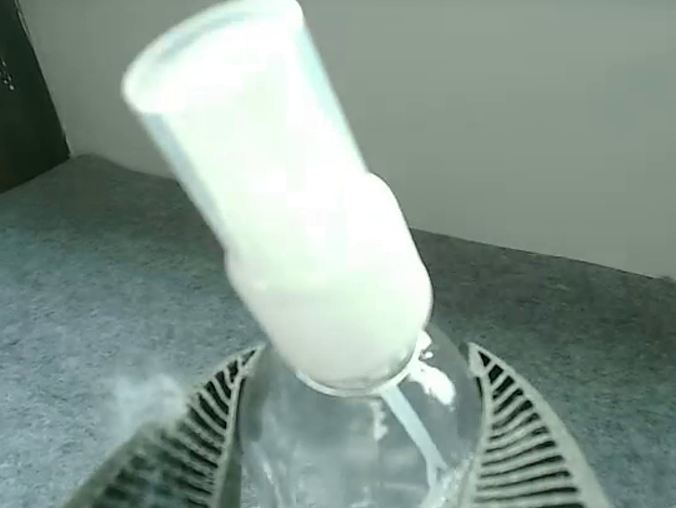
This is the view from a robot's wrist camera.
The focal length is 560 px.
Question: the depth at the point at (399, 274)? Reply in plain English.
Answer: I'd say 81mm.

Question: Tell me the distance from the viewpoint to the point at (128, 304). Reply in plain English.
Answer: The depth is 477mm.

Question: Seen from the camera, which is farther off, the point at (218, 263) or the point at (86, 362)? Reply in plain English.
Answer: The farther one is the point at (218, 263).

Question: Is the point at (90, 388) in front of the point at (240, 397), as seen from the camera?
Answer: No

Question: Less than 900mm between the lens and the point at (224, 347)?
Answer: Yes

Question: The point at (240, 397) is how far from the point at (224, 347)? Reply in plain English.
Answer: roughly 329mm

